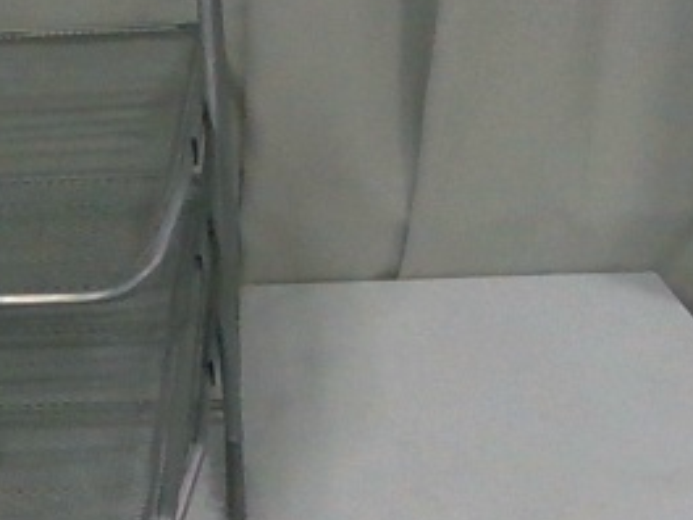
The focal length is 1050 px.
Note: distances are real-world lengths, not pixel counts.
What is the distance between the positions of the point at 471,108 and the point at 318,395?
0.211 m

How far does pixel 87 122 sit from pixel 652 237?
1.329 feet

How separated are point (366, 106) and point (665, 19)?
0.628ft

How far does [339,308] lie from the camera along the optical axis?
73.0 centimetres

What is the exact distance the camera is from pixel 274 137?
0.698 metres

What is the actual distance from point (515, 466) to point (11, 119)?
0.366m

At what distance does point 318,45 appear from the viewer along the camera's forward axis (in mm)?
671

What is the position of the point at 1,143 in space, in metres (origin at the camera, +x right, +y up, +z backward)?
(-0.216, 0.073, -0.649)

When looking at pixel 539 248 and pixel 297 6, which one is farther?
pixel 539 248

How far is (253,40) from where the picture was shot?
0.665 meters

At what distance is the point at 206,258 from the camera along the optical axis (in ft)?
1.678

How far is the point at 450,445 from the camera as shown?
0.585 meters

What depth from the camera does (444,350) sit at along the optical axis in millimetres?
681

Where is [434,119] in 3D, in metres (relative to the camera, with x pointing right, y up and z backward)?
(0.055, 0.088, -0.694)

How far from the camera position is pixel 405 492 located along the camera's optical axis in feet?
1.789

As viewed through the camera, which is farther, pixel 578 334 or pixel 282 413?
pixel 578 334

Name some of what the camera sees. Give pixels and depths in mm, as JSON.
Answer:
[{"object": "pale curtain", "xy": [586, 1], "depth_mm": 677}]
